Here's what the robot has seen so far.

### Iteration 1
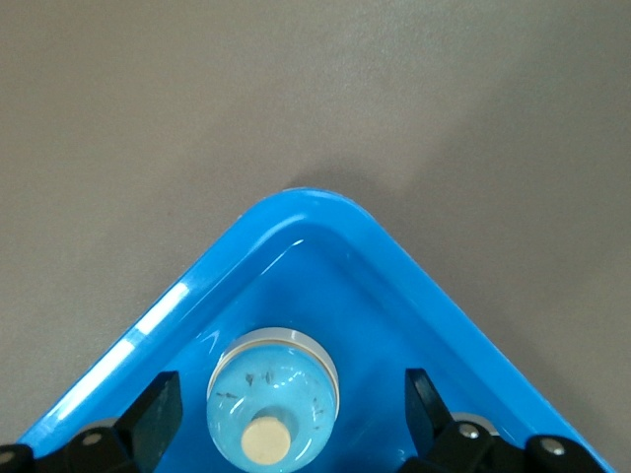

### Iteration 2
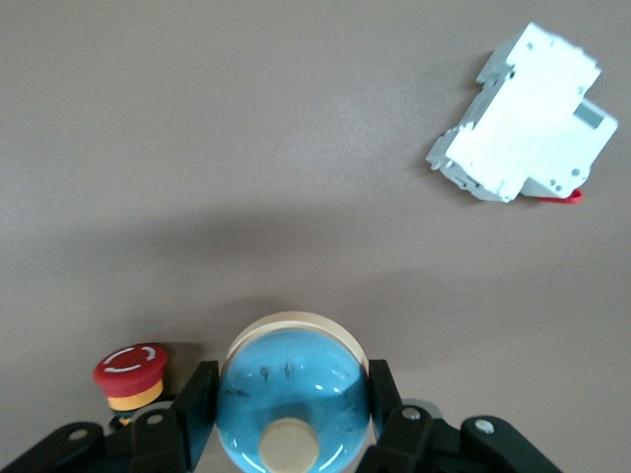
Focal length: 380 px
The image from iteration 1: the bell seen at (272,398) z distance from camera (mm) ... 157
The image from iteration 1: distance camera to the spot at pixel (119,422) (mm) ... 114
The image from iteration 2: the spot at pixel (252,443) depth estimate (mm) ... 126
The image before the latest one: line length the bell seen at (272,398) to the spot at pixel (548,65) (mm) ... 199
